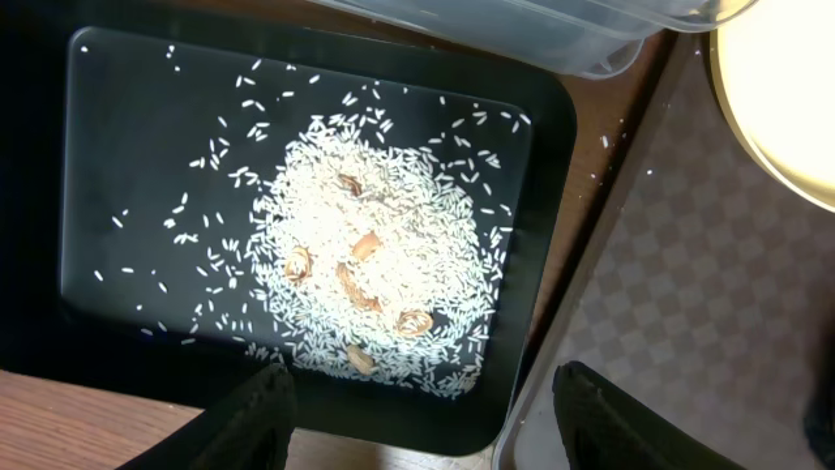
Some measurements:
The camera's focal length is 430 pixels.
I want to know how far the black tray seen at <59, 345> is from the camera. In cm, please. Roughly is fine.
24
so is the black tray seen at <59, 345> left of the tool tip or what
Return a boolean.
true
